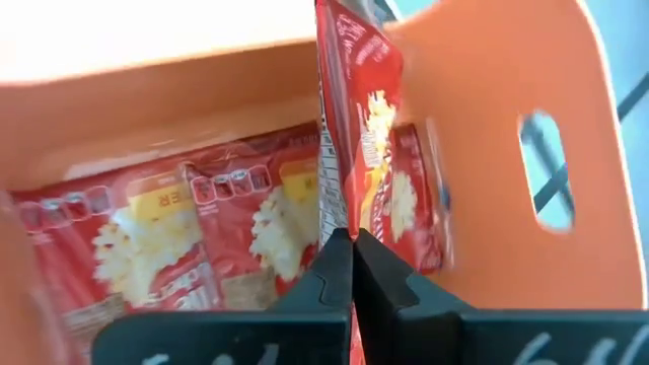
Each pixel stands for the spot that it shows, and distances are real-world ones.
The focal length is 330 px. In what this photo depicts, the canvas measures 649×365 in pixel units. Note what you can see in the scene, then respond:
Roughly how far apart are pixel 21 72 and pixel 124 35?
0.05 meters

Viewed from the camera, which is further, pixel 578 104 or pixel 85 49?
pixel 85 49

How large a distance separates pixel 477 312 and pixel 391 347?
0.03m

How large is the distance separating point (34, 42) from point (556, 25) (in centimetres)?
25.2

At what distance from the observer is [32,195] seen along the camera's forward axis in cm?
16.0

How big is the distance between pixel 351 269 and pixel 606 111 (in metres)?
0.13

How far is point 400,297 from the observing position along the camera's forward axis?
0.06 metres

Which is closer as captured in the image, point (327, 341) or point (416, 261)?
point (327, 341)

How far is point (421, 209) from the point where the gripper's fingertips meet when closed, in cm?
11.1

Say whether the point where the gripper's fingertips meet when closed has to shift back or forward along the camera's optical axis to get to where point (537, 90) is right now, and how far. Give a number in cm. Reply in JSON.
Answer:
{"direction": "forward", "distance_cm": 3.6}

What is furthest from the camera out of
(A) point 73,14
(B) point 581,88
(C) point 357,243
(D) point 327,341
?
(A) point 73,14

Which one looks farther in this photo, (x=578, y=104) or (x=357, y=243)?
(x=578, y=104)

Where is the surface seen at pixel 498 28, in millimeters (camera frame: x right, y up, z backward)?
(79, 70, -147)

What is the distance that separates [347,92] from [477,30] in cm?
9.3

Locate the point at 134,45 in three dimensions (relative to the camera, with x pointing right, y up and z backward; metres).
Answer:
(-0.109, 0.081, -0.189)

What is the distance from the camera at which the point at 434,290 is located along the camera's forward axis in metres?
0.07

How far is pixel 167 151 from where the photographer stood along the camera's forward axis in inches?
6.91

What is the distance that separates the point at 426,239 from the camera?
208 millimetres

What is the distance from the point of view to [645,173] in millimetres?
362

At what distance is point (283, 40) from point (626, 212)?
0.16m

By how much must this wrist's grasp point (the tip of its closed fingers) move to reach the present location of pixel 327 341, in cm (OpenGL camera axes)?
(-1.0, 0.2, 7.4)

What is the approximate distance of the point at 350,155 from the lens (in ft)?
0.33

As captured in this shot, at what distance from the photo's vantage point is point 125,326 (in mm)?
35

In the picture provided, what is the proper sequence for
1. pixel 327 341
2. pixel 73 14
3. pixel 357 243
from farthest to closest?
pixel 73 14 → pixel 357 243 → pixel 327 341

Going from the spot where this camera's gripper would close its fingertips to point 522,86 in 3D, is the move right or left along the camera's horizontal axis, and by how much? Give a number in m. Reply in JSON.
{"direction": "right", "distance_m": 0.081}

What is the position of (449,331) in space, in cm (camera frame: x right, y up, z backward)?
(1.6, -1.9, -4.2)

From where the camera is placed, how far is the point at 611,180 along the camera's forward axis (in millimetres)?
134
